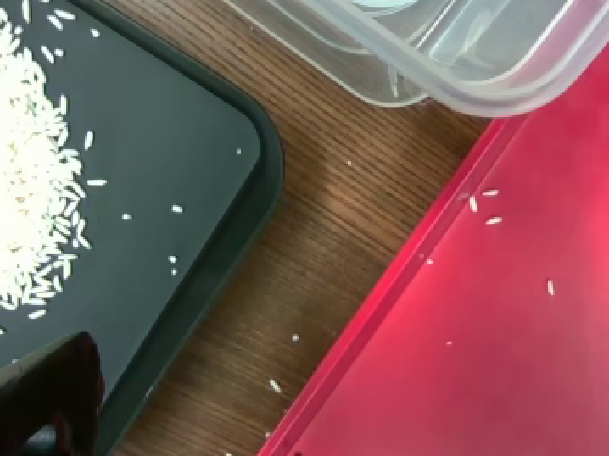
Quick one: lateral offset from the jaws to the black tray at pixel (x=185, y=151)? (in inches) 2.6 inches left
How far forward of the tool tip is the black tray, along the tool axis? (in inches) 4.3 inches
